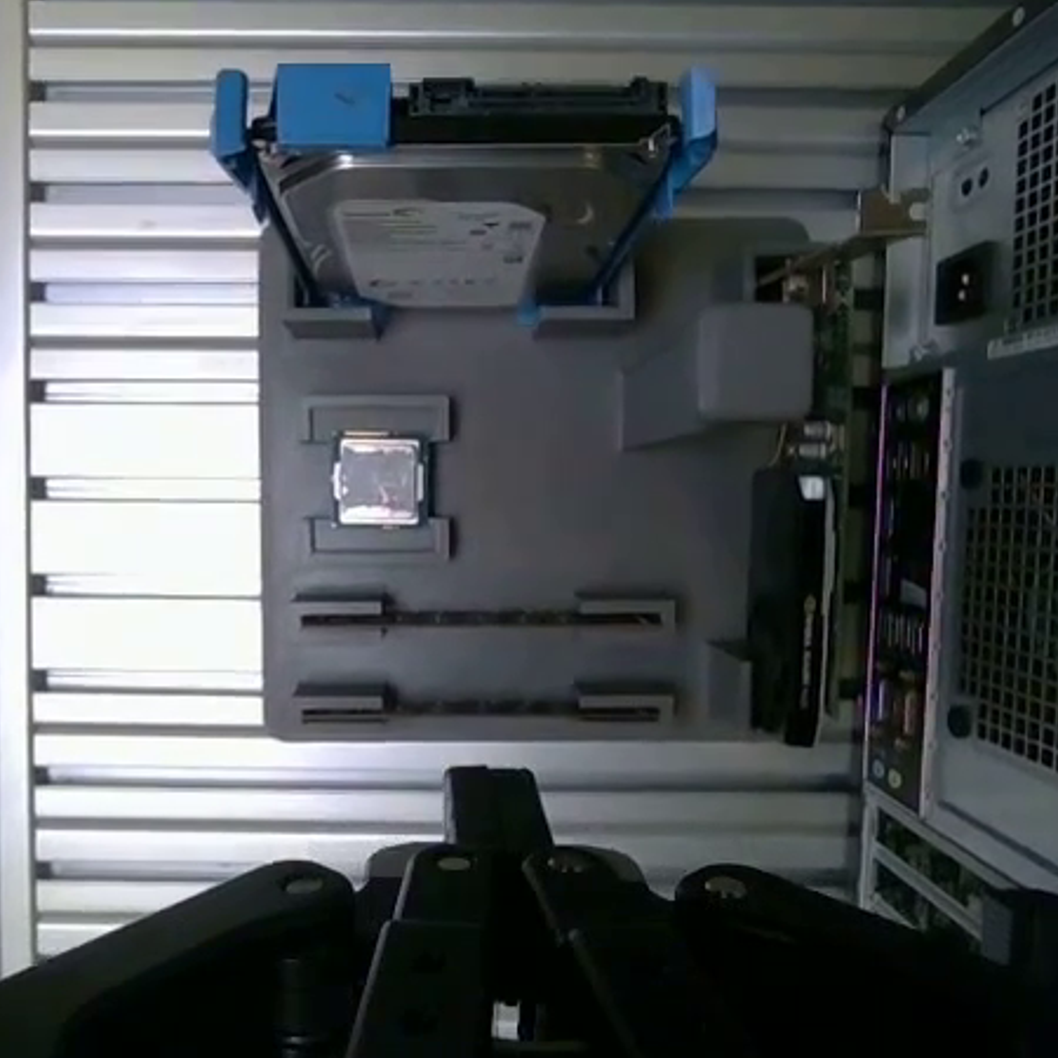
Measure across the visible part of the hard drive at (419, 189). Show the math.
Real size ~ 11.1 cm
Edges: (244, 185), (676, 195)
Apparent size = sqrt((676 - 244)**2 + (195 - 185)**2) = 432 px
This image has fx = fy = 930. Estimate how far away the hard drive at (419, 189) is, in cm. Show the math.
Distance from the camera = focal length * real size / apparent size = 930 * 11.1 / 432 = 23.9 cm
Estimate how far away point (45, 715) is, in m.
0.38
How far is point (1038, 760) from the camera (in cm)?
26.5
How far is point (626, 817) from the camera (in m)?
0.38
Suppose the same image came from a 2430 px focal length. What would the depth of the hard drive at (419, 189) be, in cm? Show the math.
Distance from the camera = focal length * real size / apparent size = 2430 * 11.1 / 432 = 62.4 cm
